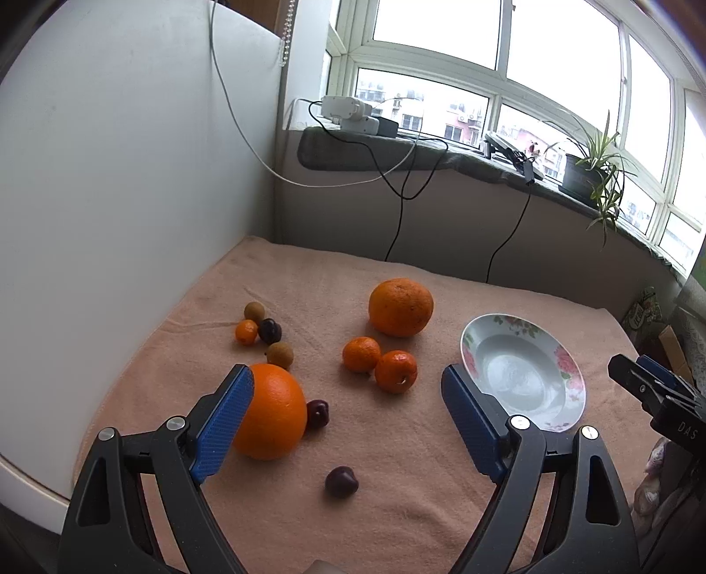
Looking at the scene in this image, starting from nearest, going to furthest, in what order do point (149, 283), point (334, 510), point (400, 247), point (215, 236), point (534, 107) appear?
point (334, 510) → point (149, 283) → point (215, 236) → point (400, 247) → point (534, 107)

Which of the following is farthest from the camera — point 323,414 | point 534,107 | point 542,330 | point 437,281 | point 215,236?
point 534,107

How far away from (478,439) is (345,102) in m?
0.58

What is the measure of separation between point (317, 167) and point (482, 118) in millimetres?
1037

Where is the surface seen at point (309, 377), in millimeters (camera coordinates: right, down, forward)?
(-37, 80, 250)

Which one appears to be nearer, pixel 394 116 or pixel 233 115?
pixel 233 115

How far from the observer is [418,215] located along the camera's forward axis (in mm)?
518

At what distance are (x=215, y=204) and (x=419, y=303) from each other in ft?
0.99

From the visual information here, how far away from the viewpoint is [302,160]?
489mm

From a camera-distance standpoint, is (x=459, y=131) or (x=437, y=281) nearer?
(x=437, y=281)

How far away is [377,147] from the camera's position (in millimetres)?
463

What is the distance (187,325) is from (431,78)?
1.30 m

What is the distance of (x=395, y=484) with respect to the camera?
169 mm

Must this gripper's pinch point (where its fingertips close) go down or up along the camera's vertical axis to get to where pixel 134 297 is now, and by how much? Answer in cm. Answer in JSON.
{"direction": "up", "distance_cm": 3.1}

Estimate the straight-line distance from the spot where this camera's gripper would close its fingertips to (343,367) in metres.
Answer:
0.14

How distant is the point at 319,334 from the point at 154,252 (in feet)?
0.67

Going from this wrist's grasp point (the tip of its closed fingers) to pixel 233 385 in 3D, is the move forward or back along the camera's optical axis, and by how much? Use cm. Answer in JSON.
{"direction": "back", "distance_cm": 3.6}

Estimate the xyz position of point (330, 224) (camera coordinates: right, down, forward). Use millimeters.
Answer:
(-37, -146, 562)

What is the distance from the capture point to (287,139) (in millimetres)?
477

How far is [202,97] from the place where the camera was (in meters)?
0.22

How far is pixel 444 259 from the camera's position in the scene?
1.832 feet

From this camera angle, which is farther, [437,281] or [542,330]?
[437,281]

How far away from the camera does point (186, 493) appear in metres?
0.04

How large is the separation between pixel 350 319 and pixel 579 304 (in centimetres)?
50.1

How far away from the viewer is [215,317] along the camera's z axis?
29.3 cm

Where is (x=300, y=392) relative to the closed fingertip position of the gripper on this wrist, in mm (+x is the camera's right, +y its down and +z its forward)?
(-35, 38, 58)

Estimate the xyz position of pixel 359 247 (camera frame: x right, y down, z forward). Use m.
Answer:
(0.024, -0.100, 0.577)
